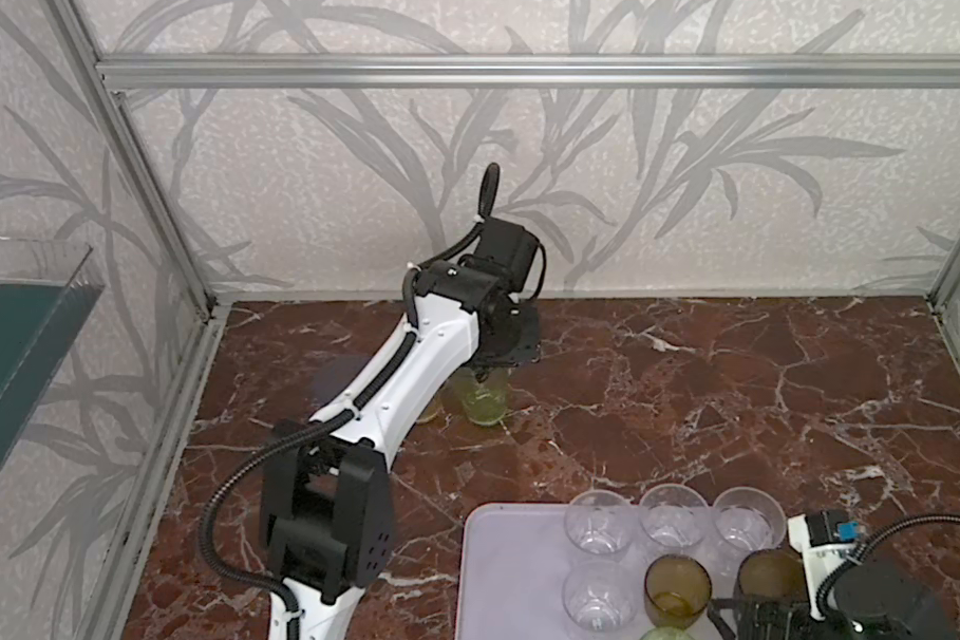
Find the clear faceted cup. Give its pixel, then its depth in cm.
(752, 518), 94.0 cm
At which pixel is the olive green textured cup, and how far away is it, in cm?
(675, 591), 90.6 cm
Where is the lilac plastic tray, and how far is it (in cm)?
(548, 622), 90.0 cm
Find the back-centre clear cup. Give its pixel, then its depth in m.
(673, 516), 0.940 m
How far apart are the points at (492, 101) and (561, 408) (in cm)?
42.7
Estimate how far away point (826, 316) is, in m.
1.221
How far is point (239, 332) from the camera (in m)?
1.201
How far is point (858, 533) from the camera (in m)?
0.666
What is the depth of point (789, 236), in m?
1.210
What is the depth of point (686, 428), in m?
1.087
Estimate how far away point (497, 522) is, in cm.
98.4
